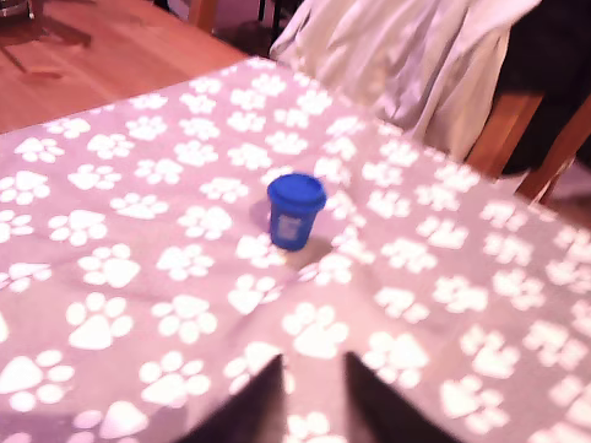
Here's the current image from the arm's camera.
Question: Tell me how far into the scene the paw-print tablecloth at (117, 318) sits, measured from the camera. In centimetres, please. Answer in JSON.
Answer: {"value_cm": 27.8}

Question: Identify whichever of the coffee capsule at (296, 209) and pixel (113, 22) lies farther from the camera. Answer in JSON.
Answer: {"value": "pixel (113, 22)"}

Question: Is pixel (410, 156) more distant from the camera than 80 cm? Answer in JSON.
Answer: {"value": false}

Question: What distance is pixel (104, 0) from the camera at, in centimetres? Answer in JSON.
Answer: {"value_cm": 66.9}

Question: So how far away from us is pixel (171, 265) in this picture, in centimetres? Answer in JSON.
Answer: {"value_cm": 31.6}

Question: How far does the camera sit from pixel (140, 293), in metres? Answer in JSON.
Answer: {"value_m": 0.294}

